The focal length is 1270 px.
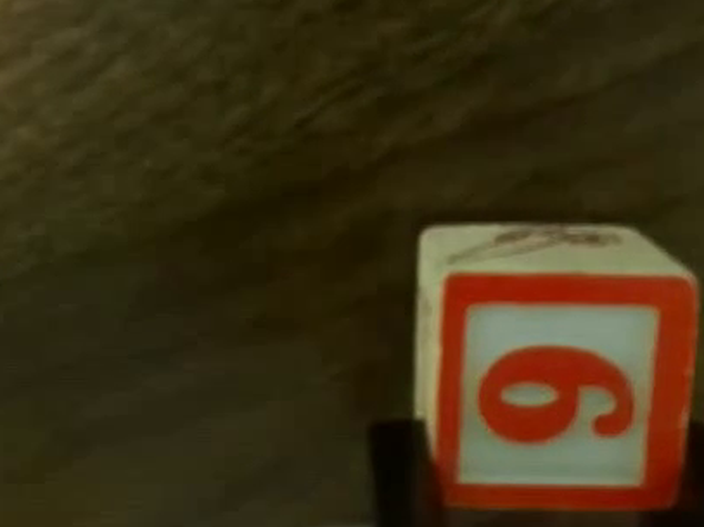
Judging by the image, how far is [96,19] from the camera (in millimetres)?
168

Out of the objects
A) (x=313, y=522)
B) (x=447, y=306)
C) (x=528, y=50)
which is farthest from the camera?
(x=313, y=522)

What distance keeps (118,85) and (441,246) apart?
0.048 m

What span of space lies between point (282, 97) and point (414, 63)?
0.059 feet

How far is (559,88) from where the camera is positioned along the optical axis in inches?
6.87

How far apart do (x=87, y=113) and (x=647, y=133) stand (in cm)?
7.6

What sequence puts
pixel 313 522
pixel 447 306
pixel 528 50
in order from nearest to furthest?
pixel 447 306
pixel 528 50
pixel 313 522

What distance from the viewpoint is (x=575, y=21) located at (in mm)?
172

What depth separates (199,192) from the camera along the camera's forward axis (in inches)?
6.94

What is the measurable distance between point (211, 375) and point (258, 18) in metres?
0.052

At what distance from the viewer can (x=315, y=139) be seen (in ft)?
0.573

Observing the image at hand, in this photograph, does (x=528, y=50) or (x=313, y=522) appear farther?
(x=313, y=522)

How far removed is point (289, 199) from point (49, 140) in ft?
0.111

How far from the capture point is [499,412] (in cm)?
15.1

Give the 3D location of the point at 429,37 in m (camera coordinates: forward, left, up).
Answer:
(0.171, -0.010, 0.030)

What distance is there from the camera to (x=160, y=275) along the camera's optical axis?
0.590 ft

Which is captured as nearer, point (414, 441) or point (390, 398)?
point (414, 441)

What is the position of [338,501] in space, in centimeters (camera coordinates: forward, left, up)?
(19.3, 0.2, -3.7)

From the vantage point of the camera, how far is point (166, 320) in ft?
0.597

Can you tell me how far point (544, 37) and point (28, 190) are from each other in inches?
2.87

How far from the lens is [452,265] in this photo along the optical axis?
0.152 m

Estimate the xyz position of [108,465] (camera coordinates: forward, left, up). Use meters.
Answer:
(0.189, 0.037, -0.031)

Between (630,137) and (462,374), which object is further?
(630,137)
